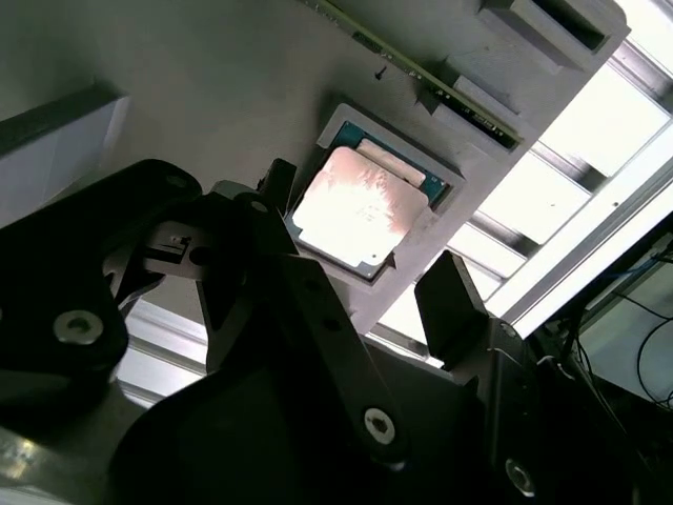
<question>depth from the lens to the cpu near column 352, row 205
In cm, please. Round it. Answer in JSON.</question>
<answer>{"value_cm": 16}</answer>
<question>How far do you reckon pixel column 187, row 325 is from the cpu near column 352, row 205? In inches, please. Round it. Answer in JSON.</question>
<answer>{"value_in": 5}</answer>
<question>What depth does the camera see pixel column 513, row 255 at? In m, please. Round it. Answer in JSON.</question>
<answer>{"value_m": 0.20}</answer>
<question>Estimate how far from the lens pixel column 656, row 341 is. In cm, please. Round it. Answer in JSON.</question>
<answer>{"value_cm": 117}</answer>
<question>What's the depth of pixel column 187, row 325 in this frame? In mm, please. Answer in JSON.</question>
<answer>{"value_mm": 225}</answer>
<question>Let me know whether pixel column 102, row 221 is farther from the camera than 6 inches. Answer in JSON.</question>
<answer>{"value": false}</answer>
